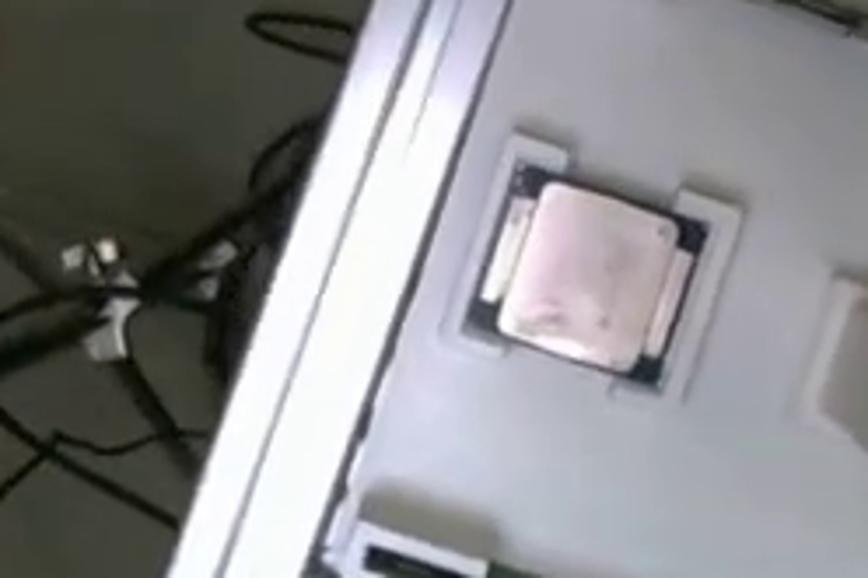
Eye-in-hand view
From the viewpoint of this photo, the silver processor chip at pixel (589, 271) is 35.4 centimeters away.
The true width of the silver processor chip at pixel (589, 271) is 4.9 centimeters.
